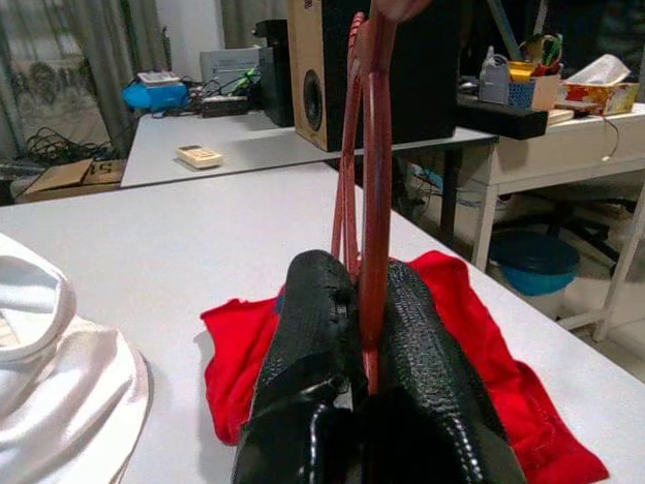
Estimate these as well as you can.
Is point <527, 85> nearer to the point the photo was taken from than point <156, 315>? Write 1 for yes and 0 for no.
0
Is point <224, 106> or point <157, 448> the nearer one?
Point <157, 448>.
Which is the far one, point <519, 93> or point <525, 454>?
Point <519, 93>.
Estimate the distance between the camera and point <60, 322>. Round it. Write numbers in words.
Twenty-one centimetres.
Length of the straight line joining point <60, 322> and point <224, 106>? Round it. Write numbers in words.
One hundred eight centimetres.
